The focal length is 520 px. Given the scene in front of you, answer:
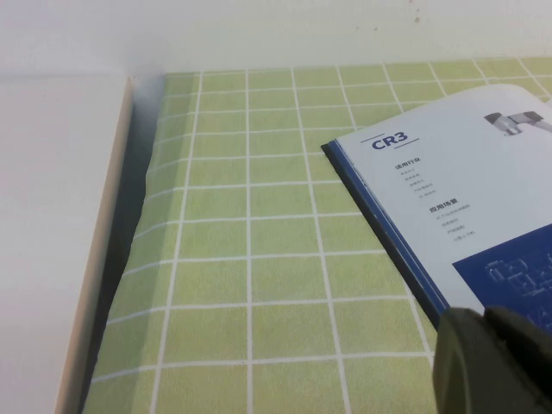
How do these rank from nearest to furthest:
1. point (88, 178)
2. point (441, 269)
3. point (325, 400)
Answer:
point (325, 400) < point (441, 269) < point (88, 178)

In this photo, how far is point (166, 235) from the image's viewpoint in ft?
1.081

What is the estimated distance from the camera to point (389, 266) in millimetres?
315

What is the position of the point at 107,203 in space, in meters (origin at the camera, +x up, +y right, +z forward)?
(0.008, -0.119, 0.376)

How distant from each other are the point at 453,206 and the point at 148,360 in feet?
0.715

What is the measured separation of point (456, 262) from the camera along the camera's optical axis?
31.2 cm

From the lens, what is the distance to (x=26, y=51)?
1.561 ft

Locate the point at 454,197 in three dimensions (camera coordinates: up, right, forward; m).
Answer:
(0.011, 0.123, 0.357)

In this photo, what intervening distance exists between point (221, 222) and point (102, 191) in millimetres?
100

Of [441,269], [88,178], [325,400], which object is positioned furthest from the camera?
[88,178]

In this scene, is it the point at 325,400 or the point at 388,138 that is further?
the point at 388,138

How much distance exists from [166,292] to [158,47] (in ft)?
0.915

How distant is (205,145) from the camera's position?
40.6cm

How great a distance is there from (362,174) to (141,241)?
0.531 ft

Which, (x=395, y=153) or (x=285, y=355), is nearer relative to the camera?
(x=285, y=355)

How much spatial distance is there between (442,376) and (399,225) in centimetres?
23.5

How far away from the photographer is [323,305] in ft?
0.948

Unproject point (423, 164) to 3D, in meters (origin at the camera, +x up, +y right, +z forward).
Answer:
(0.037, 0.112, 0.387)

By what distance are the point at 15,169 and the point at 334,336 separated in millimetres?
277

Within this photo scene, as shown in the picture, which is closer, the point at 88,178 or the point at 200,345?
the point at 200,345

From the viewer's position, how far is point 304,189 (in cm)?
36.4

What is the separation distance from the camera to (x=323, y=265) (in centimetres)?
31.1

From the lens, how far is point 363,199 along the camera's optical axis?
360 millimetres
